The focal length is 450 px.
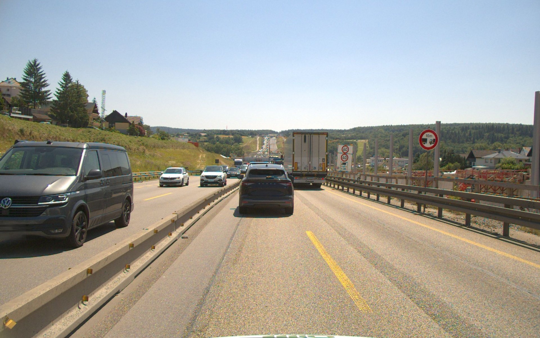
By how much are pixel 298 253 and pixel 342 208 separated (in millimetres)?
9410

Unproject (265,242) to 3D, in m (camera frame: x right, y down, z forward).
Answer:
(-0.19, 1.50, 9.44)

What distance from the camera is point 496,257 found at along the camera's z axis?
8.03 m

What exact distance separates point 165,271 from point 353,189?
23.0m

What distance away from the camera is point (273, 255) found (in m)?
8.03

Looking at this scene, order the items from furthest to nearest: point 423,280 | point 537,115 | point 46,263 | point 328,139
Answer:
point 328,139
point 537,115
point 46,263
point 423,280

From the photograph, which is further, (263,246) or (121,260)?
(263,246)

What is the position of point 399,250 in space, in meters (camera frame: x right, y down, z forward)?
(2.36, 1.53, 8.60)

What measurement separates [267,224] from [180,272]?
563 cm

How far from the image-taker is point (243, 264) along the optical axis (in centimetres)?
722

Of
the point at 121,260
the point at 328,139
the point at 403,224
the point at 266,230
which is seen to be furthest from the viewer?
the point at 328,139

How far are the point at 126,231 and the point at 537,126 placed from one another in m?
15.2

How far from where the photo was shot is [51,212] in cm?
847

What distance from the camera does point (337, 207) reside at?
18.1 m

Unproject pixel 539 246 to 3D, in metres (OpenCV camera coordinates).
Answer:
(5.42, 1.55, 9.28)

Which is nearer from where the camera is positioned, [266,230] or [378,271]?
[378,271]

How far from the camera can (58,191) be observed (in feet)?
28.2

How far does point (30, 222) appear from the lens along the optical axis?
27.8ft

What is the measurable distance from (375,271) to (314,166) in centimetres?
2601

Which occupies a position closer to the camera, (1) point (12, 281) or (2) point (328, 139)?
(1) point (12, 281)

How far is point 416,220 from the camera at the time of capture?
13798 millimetres

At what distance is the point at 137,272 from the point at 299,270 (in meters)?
2.30

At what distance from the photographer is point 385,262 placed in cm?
758
